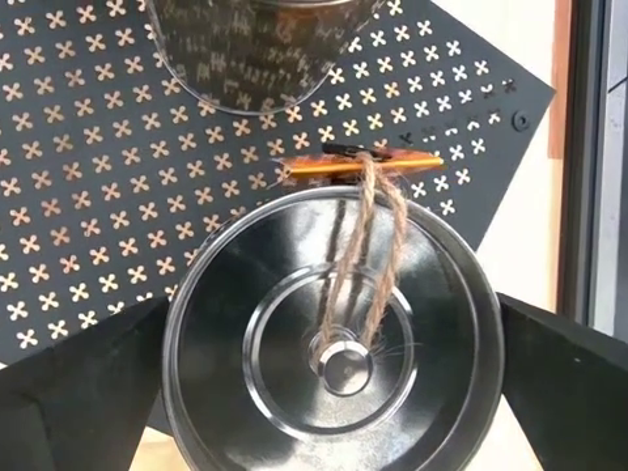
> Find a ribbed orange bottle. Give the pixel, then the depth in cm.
Can't see any ribbed orange bottle
> Estimate depth: the spot at (323, 71). (Unit: cm) Round it.
About 15 centimeters
> What's the camera's distance to the silver tin at (335, 321) (cm)? Round it.
About 10 centimeters
> What distance is the spot at (275, 403) from the camera at (cm)? Round it.
About 10 centimeters
